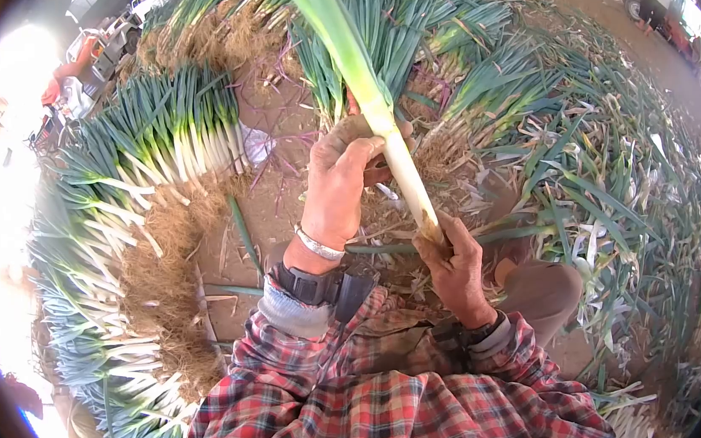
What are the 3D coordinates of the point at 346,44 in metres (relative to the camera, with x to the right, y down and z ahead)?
(-0.005, -0.141, 0.177)

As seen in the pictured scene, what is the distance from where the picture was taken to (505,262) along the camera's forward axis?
695 millimetres

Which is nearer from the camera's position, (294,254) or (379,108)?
(379,108)

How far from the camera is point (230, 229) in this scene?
39.10 inches

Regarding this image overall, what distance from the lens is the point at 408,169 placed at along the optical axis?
25.7 centimetres

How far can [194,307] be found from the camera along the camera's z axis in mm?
865

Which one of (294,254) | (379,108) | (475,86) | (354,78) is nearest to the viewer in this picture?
(354,78)

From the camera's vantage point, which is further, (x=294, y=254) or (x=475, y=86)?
(x=475, y=86)

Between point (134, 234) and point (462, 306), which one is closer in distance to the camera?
point (462, 306)

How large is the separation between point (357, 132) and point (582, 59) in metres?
1.851

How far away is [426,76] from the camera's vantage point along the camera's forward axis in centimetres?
98.9

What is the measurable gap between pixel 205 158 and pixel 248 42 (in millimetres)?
704

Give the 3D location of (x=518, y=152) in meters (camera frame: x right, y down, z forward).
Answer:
(0.653, -0.255, 0.840)

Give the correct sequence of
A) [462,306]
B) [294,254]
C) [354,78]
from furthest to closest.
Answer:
1. [462,306]
2. [294,254]
3. [354,78]

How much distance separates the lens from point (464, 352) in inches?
13.16

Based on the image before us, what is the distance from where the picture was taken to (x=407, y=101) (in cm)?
99.4

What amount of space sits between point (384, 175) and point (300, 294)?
15.5cm

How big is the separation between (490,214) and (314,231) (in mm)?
811

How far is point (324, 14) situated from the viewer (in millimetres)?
158

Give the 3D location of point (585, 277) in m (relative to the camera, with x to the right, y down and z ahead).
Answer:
(0.849, 0.230, 0.640)

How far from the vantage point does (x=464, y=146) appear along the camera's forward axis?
2.980 feet

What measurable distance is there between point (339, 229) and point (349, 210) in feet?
0.070

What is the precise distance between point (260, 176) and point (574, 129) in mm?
1341
